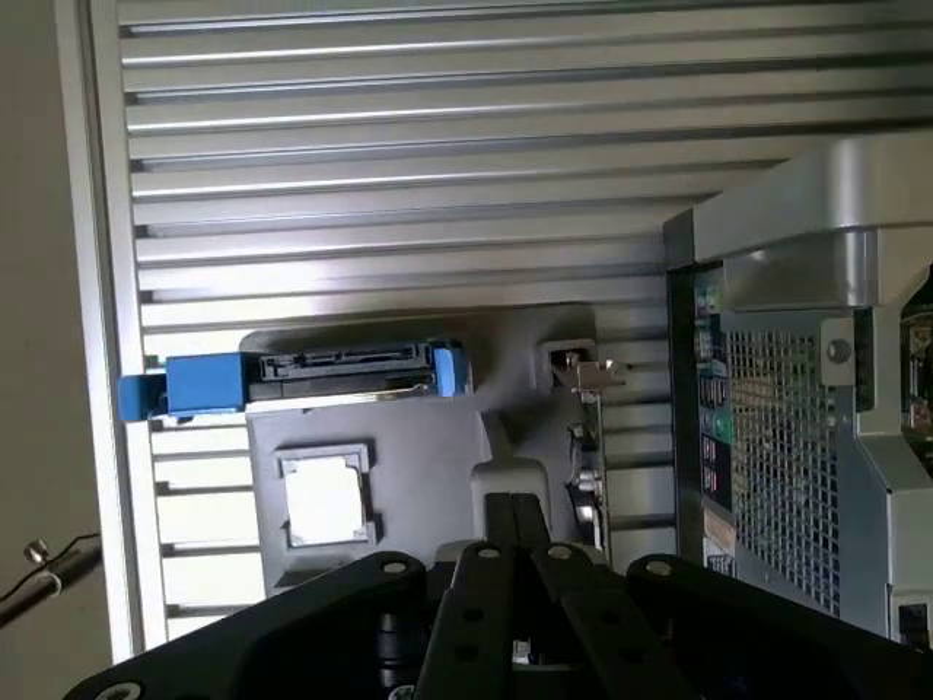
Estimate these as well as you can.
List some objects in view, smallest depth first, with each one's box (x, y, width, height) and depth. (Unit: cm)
1. blue and black connector: [118, 340, 351, 81], 19.3 cm
2. small metal bracket: [819, 316, 37, 70], 20.2 cm
3. small metal bracket: [554, 359, 70, 33], 23.2 cm
4. silver desktop computer case: [665, 133, 268, 512], 23.4 cm

